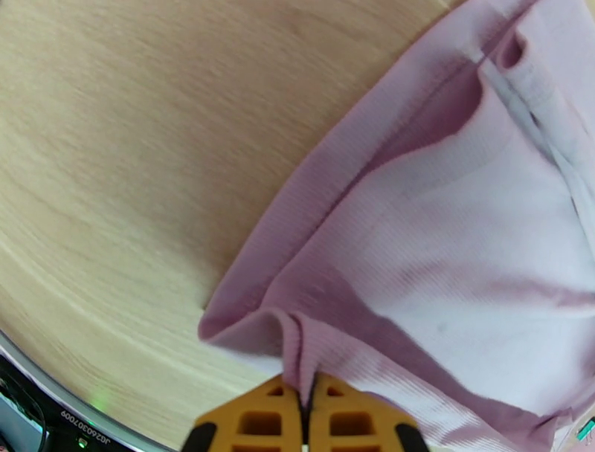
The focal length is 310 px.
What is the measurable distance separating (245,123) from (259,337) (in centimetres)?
7.2

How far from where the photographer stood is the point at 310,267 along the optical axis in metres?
0.107

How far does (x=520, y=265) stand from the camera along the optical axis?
11.5 cm

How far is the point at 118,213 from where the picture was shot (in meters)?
0.098

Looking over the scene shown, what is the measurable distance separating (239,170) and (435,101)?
6.9 cm

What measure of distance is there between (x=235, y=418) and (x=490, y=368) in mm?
149

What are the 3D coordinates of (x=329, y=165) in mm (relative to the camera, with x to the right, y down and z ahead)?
(8, -20, 95)

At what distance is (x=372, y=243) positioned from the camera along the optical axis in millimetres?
105

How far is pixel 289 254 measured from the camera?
0.345 feet

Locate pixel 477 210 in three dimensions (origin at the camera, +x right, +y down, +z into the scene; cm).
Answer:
(6.5, -0.8, 10.3)

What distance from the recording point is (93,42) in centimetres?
7.4

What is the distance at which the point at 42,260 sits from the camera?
0.103 metres

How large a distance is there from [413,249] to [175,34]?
0.362 ft

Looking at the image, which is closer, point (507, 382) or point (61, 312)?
point (61, 312)

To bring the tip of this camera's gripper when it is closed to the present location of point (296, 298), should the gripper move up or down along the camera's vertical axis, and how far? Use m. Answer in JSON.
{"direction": "up", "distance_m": 0.025}

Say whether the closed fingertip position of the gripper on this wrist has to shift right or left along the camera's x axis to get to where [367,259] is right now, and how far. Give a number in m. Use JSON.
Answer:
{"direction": "right", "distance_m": 0.020}

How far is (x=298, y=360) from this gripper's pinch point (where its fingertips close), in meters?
0.015

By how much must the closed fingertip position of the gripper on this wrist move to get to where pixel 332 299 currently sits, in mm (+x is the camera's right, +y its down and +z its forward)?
(8, -24, 21)

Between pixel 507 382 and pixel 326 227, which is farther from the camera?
pixel 507 382

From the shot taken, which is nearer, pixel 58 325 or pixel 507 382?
pixel 58 325

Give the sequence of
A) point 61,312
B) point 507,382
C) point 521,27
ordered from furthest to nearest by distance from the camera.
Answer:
point 507,382 > point 61,312 > point 521,27

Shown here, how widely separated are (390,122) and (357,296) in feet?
0.204

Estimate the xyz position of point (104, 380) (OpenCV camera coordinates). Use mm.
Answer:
(-111, 83, 130)

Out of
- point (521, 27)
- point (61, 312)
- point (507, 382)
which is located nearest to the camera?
point (521, 27)

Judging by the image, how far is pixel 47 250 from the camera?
10.1cm

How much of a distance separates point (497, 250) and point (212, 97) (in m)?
0.122

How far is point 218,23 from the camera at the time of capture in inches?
3.08
